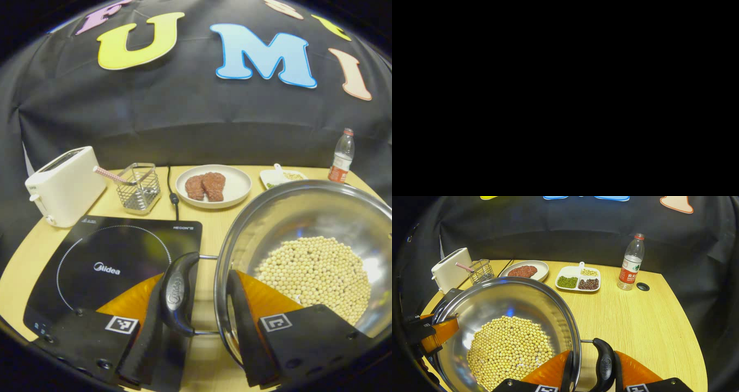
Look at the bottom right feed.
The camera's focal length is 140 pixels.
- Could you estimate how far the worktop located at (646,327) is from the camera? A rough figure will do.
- 30 cm
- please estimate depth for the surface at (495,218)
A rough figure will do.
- 50 cm
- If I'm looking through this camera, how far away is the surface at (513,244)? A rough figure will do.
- 60 cm
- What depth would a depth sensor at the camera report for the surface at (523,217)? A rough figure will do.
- 49 cm
